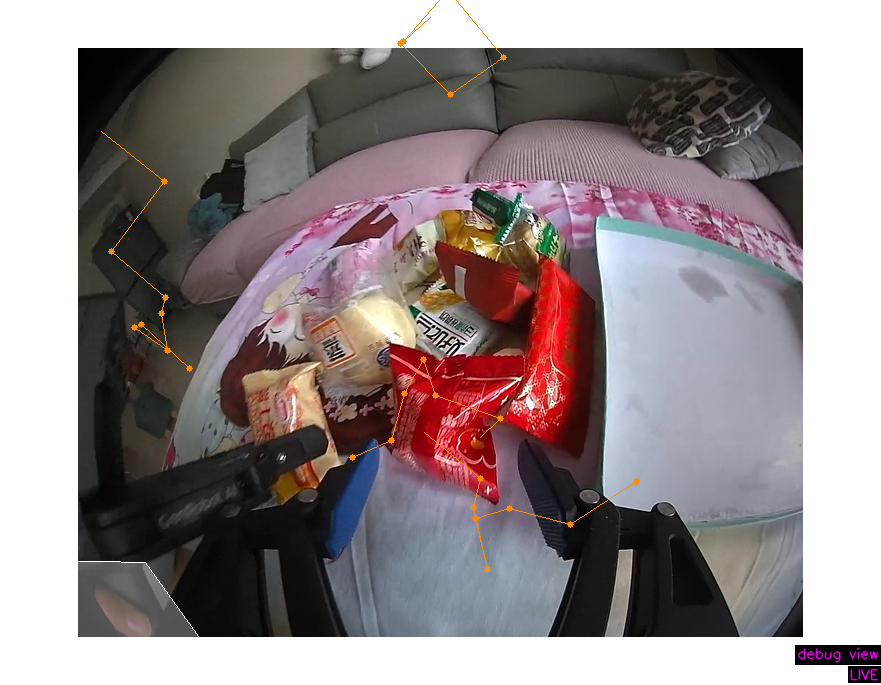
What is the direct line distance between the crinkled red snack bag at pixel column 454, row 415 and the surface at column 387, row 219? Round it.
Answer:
About 31 centimeters.
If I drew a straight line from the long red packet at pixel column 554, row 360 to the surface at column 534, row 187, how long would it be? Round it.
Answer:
Approximately 29 centimeters.
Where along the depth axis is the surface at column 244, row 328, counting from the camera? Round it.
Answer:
Approximately 29 centimeters.
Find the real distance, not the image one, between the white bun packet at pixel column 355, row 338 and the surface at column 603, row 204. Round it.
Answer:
approx 31 centimeters
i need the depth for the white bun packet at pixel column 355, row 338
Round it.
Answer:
About 15 centimeters from the camera.
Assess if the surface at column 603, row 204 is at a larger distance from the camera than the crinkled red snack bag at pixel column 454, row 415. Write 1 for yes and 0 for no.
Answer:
1
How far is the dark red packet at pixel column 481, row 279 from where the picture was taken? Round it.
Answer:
14 centimeters or so.
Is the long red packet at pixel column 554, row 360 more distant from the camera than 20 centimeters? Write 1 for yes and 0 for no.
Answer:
0
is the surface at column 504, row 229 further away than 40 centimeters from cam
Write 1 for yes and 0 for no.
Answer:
0
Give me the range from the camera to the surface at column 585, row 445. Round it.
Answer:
The surface at column 585, row 445 sits about 14 centimeters away.
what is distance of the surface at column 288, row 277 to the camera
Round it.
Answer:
Roughly 32 centimeters.
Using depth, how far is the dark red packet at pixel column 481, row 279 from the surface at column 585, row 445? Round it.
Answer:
~11 centimeters
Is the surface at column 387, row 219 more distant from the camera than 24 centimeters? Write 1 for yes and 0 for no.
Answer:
1
